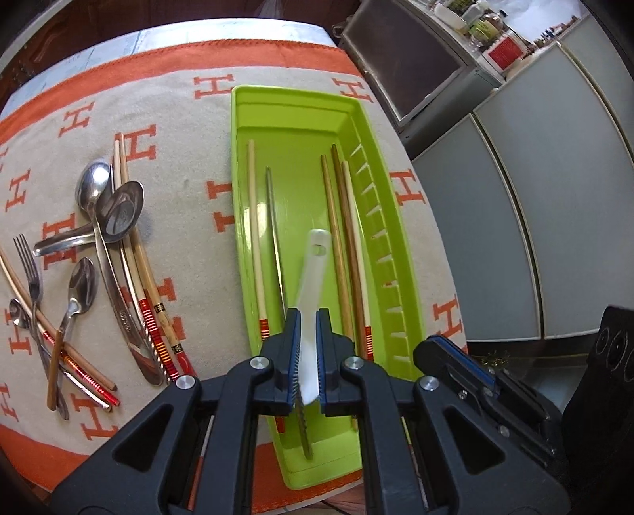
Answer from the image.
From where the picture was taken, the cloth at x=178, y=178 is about 17 cm away.
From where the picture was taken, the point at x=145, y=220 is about 16 cm away.
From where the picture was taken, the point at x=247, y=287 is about 13 cm away.
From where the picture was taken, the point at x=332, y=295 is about 19 cm away.
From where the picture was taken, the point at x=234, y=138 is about 15 cm away.
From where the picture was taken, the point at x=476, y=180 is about 47 cm away.
